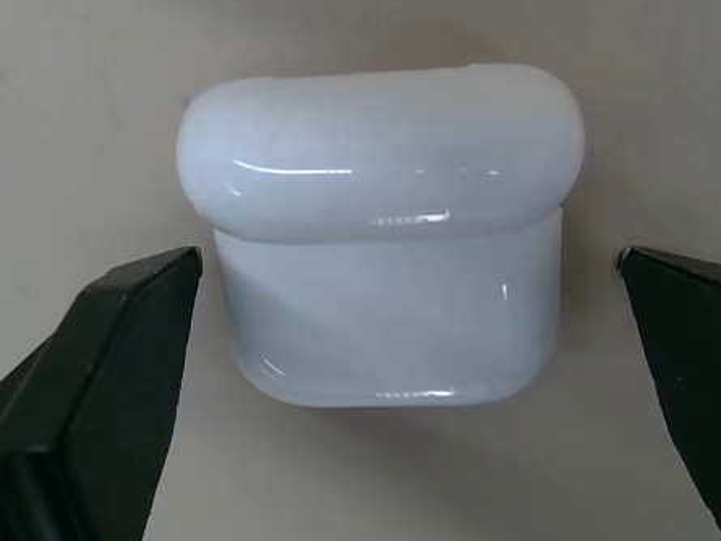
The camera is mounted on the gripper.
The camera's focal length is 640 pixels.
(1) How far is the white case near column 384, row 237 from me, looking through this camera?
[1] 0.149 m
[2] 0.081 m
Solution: 2
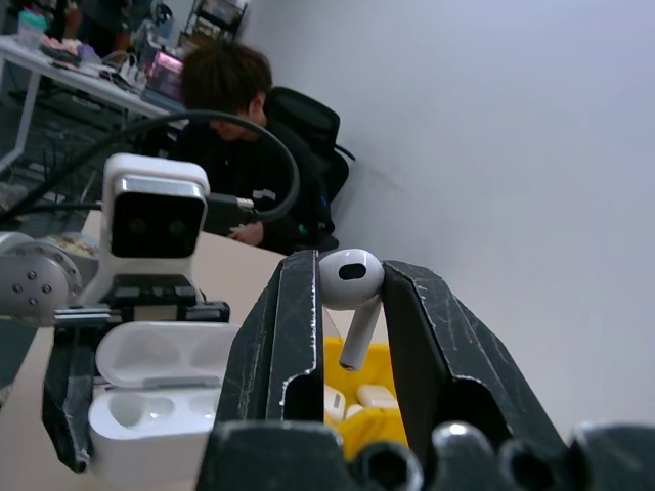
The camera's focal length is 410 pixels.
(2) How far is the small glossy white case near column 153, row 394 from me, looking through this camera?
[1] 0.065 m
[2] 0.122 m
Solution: 2
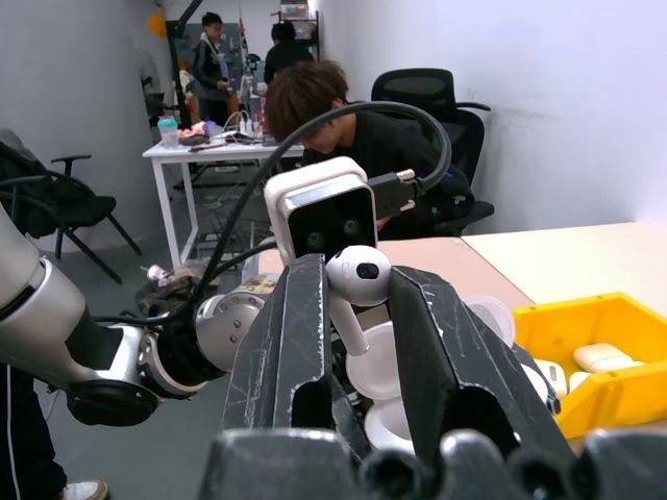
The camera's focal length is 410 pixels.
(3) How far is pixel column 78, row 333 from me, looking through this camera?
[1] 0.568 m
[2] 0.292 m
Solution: 2
